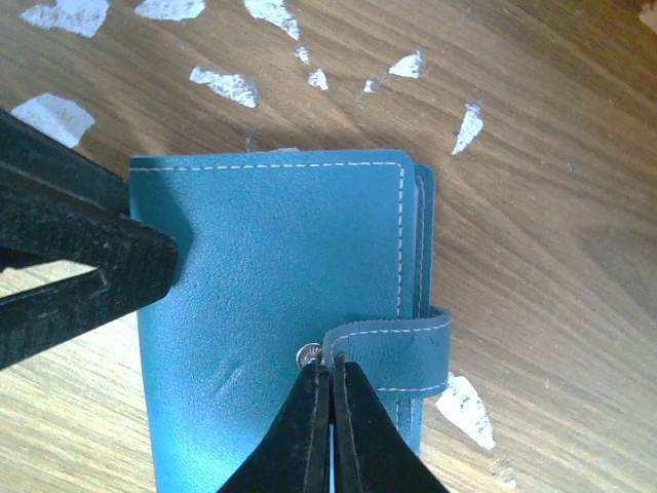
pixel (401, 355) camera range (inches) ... 4
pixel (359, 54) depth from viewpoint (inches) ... 4
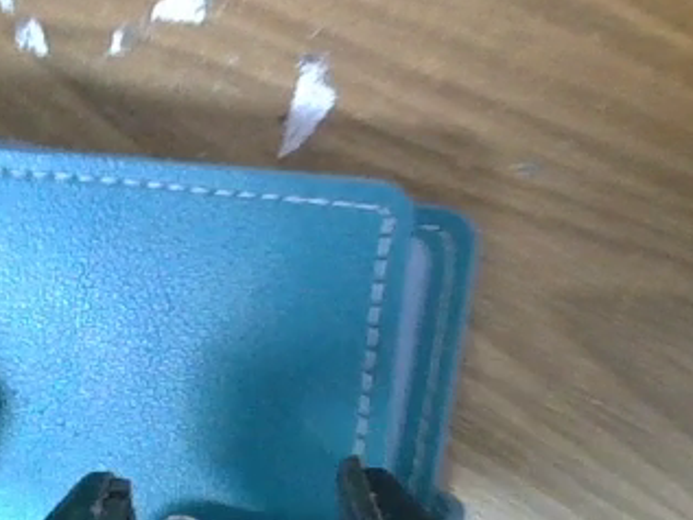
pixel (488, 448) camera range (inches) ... 5
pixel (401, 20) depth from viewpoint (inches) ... 5
